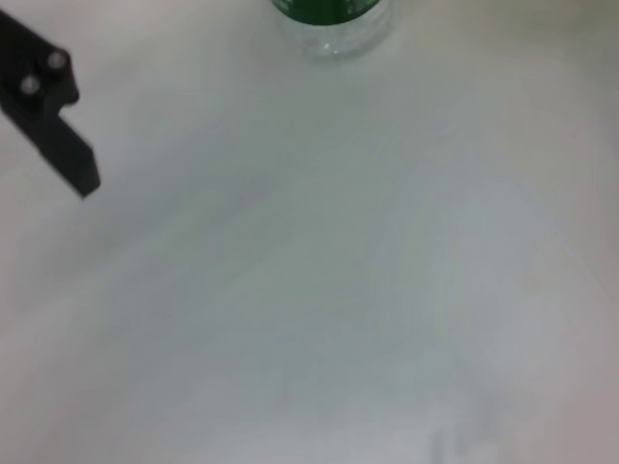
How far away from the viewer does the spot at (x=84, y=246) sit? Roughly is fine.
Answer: It's about 31 cm away.
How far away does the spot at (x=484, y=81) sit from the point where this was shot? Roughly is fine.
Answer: It's 31 cm away.
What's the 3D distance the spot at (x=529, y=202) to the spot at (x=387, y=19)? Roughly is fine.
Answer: Around 11 cm, point to point.
